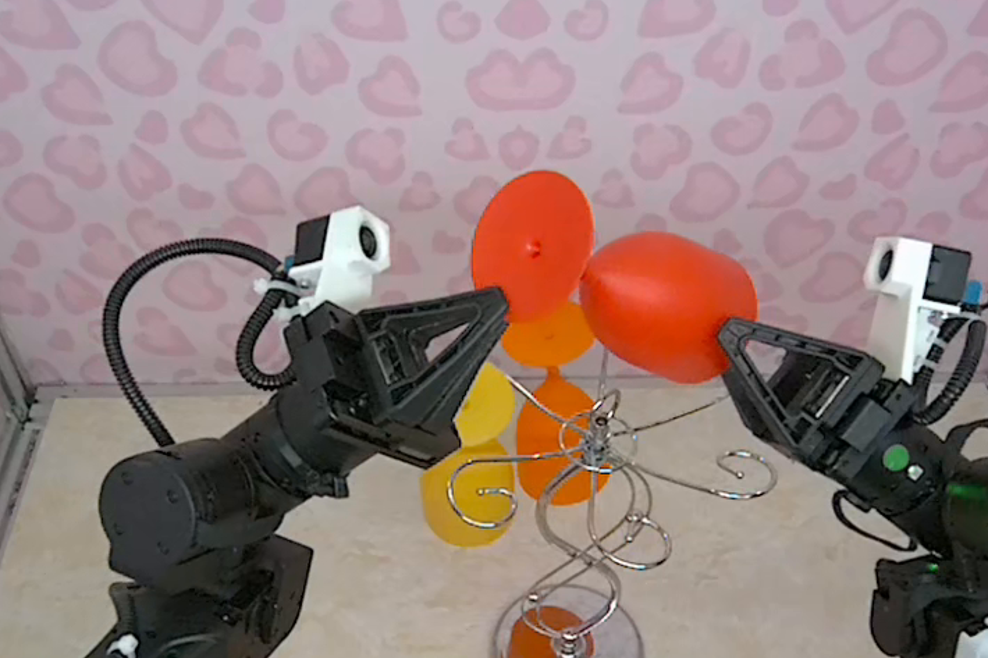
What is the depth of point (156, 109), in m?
0.993
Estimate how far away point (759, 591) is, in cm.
105.3
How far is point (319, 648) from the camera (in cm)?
100.9
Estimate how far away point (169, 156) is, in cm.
103.2
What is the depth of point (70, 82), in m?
0.971
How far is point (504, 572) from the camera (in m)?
1.065
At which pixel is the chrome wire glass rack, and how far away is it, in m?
(568, 653), 0.984 m
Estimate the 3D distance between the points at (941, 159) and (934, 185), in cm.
2.9
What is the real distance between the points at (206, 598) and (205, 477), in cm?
9.2
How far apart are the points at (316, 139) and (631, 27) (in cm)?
31.7
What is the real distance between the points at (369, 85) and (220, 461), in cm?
58.4
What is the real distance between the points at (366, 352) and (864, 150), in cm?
72.0
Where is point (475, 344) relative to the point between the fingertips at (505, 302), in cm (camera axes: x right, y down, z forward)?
-1.5, 2.2, -0.4
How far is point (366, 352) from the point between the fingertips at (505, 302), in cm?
7.6
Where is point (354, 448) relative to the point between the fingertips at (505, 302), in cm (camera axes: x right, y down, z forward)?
-7.9, 7.3, 2.4
